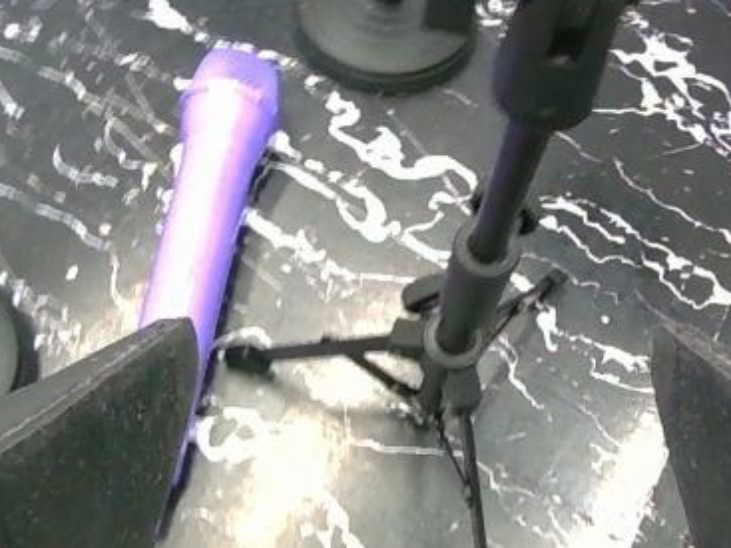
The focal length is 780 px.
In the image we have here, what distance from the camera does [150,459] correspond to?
0.433ft

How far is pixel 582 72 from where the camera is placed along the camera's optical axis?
135mm

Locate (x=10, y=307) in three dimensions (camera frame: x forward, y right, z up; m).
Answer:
(0.376, -0.164, -0.015)

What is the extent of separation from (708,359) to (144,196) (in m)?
0.339

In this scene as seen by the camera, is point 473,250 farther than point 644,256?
No

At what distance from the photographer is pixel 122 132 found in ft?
1.399

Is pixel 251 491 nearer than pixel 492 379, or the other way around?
pixel 251 491

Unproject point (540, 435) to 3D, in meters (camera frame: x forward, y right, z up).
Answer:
(0.360, 0.082, -0.075)

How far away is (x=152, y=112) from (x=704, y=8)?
34.6 cm

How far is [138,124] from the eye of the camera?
42.9 centimetres

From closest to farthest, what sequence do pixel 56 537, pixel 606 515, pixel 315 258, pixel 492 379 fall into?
pixel 56 537 < pixel 606 515 < pixel 492 379 < pixel 315 258

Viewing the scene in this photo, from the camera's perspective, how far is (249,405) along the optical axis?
364mm

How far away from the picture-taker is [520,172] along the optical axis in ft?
0.572

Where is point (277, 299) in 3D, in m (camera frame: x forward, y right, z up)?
(0.387, -0.042, -0.012)

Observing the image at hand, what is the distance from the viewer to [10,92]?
43.6 cm

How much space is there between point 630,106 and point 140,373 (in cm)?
38.6

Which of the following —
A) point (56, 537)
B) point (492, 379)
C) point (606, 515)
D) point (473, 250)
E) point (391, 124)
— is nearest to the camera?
point (56, 537)

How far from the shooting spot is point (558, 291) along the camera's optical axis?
39.1cm

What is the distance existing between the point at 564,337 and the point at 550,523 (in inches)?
3.50

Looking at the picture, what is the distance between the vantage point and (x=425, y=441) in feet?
1.175

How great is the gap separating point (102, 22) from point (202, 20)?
0.056 metres

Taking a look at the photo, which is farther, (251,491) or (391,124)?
(391,124)

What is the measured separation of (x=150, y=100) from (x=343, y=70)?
0.351 feet
